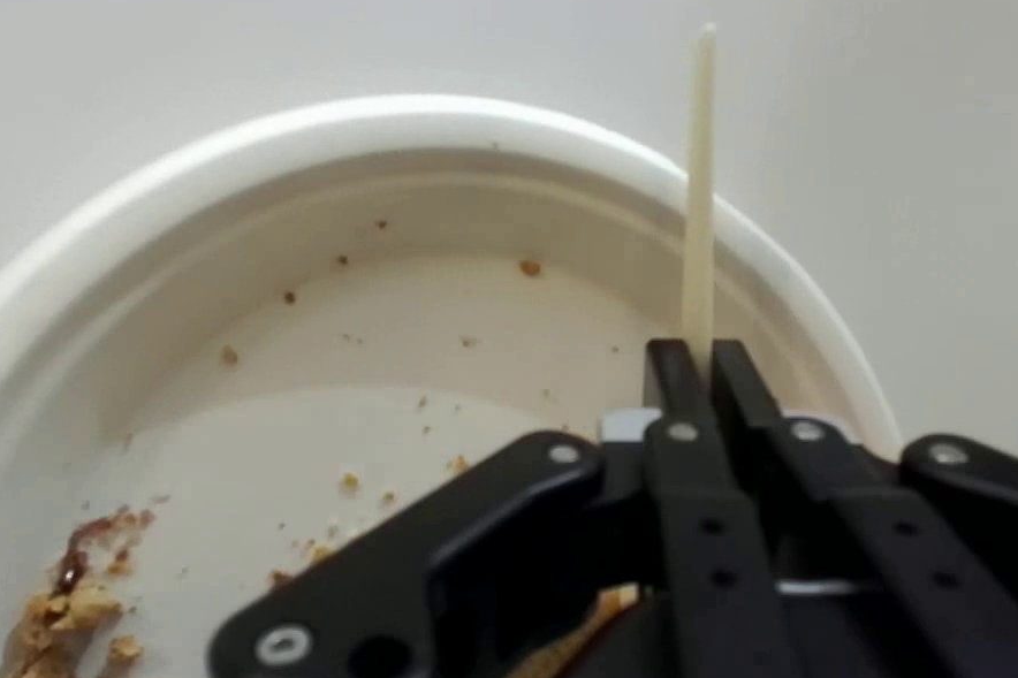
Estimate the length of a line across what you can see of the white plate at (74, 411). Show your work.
Real size: about 7.5 cm
Edges: (75, 213), (311, 538)
Size in the image = sqrt((311 - 75)^2 + (538 - 213)^2) = 402 px
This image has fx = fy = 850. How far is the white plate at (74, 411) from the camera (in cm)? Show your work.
Depth = focal length * real size / size in the image = 850 * 7.5 / 402 = 15.9 cm
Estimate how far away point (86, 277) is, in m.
0.149
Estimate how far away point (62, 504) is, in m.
0.154
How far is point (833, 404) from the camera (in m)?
0.205
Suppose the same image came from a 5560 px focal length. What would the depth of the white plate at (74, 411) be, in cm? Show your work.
Depth = focal length * real size / size in the image = 5560 * 7.5 / 402 = 103.7 cm
